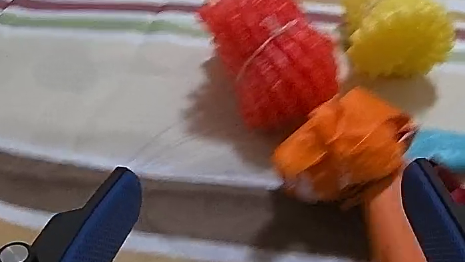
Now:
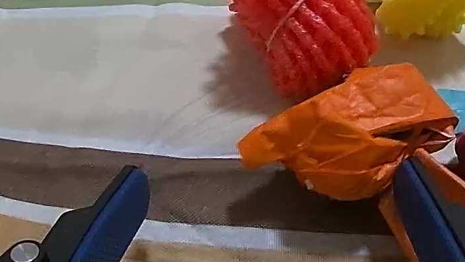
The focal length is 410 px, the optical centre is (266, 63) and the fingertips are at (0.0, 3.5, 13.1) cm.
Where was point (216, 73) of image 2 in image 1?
[195, 101]
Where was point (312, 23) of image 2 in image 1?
[276, 63]
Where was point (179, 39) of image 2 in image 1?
[165, 67]
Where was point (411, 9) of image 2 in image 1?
[380, 50]
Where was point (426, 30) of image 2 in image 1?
[395, 69]
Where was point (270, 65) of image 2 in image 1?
[239, 98]
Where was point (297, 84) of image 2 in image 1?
[259, 118]
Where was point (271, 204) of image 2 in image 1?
[237, 223]
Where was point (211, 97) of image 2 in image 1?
[189, 122]
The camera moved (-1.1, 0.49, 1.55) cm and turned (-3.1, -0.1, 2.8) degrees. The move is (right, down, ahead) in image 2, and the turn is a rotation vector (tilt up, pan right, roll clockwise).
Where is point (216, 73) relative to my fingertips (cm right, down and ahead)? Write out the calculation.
In image 1: (195, 101)
Lens distortion: small
With the camera's turn undone = (195, 101) rotated by (3.1, 0.1, -2.8) degrees = (197, 82)
Disparity in x = 197 − 216 = -19 px
Pixels from centre = 197 − 266 = -69 px
Depth = (focal length × move right − pixels from centre × move ahead) ÷ disparity = (410 × (-1.1) − (-69) × 1.55) ÷ (-19) = (-451 − (-106.95)) ÷ (-19) = -344.05 ÷ (-19) = 18.1 cm
Right of the camera = (x − centre x) × depth ÷ focal length = (216 − 266) × 18.1 ÷ 410 = -2.2 cm
Down from the camera = (y − centre y) × depth ÷ focal length = (73 − 63) × 18.1 ÷ 410 = 0.4 cm
From the fingertips = (right, down, depth) − fingertips = (-2.2, 0.4, 18.1) − (0.0, 3.5, 13.1) = (-2.2, -3.1, 5.0) cm
Would the fingertips close on that exact spot? no
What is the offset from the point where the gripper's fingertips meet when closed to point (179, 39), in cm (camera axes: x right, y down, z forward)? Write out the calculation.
In image 1: (165, 67)
Lens distortion: small
With the camera's turn undone = (165, 67) rotated by (3.1, 0.1, -2.8) degrees = (165, 50)
Disparity in x = 165 − 179 = -14 px
Pixels from centre = 165 − 266 = -101 px
Depth = (focal length × move right − pixels from centre × move ahead) ÷ disparity = (410 × (-1.1) − (-101) × 1.55) ÷ (-14) = (-451 − (-156.55)) ÷ (-14) = -294.45 ÷ (-14) = 21.0 cm
Right of the camera = (x − centre x) × depth ÷ focal length = (179 − 266) × 21.0 ÷ 410 = -4.5 cm
Down from the camera = (y − centre y) × depth ÷ focal length = (39 − 63) × 21.0 ÷ 410 = -1.2 cm
From the fingertips = (right, down, depth) − fingertips = (-4.5, -1.2, 21.0) − (0.0, 3.5, 13.1) = (-4.5, -4.7, 7.9) cm
Would the fingertips close on that exact spot? no
